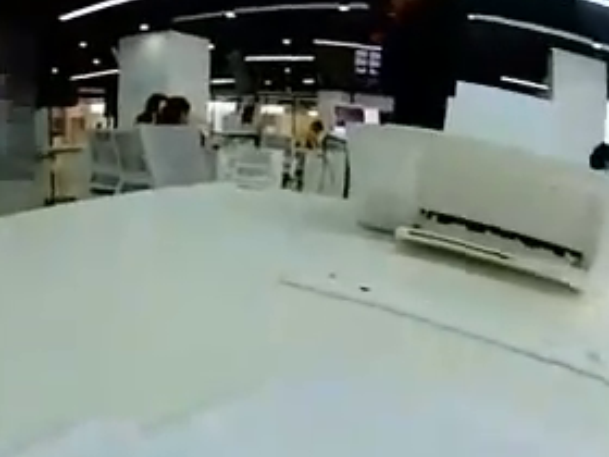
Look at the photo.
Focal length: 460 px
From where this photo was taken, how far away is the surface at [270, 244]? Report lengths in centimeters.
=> Approximately 48.8cm.
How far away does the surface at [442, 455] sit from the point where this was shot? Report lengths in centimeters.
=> Approximately 16.6cm.
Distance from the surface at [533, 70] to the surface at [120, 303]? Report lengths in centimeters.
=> Approximately 633.1cm.
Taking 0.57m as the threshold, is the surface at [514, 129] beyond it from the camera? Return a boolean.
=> True
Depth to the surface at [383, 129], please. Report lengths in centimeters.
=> Approximately 59.1cm.
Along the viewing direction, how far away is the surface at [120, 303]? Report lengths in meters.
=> Approximately 0.282m.
